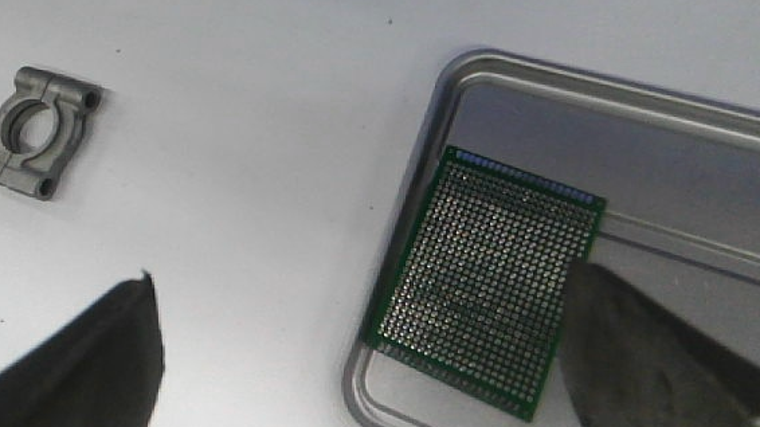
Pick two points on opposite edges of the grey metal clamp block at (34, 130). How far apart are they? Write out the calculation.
Actual size ≈ 5.2 cm
Opposite edges: (6, 186), (62, 76)
Size in pixels = √((62 − 6)² + (186 − 76)²) = 123 px
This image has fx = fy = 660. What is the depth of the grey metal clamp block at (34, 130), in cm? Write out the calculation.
Distance from the camera = focal length × actual size ÷ size in pixels = 660 × 5.2 ÷ 123 = 27.9 cm
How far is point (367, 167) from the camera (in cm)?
26.2
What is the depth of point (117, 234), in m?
0.274
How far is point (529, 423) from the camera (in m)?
0.219
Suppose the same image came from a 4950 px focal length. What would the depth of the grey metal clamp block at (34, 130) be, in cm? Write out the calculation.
Distance from the camera = focal length × actual size ÷ size in pixels = 4950 × 5.2 ÷ 123 = 209.3 cm
